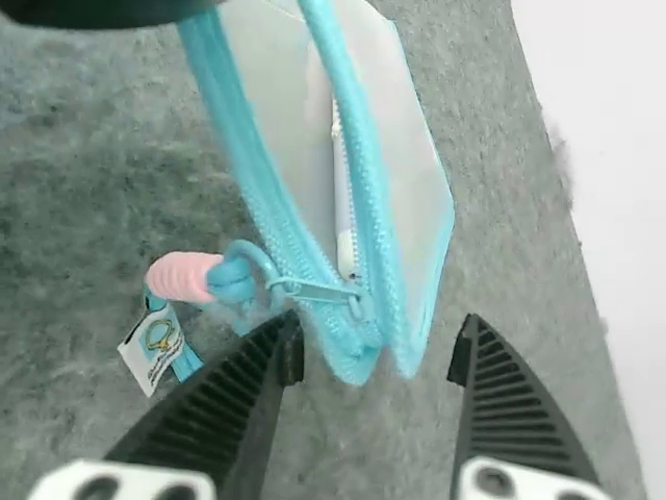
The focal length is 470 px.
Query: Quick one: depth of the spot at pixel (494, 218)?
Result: 357 mm
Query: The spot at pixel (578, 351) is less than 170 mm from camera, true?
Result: No
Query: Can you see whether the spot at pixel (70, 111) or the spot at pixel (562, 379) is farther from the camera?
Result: The spot at pixel (562, 379)
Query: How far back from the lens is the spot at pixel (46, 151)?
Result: 183 mm
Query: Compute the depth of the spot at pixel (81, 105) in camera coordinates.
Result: 194 mm
